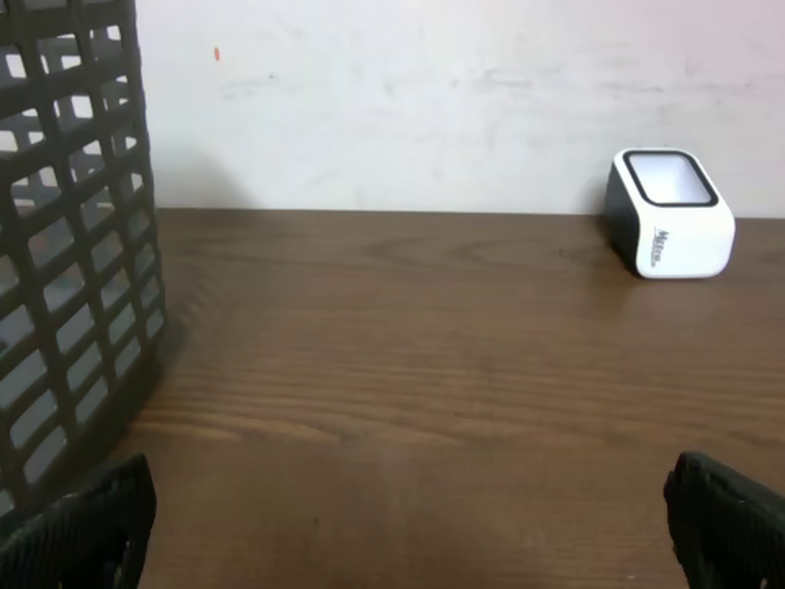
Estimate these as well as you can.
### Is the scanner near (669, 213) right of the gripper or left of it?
right

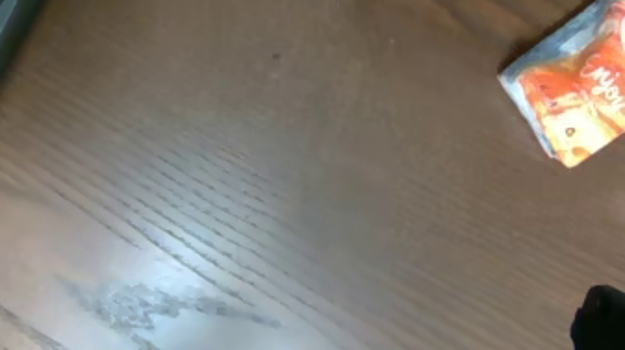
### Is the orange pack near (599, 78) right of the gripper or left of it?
right

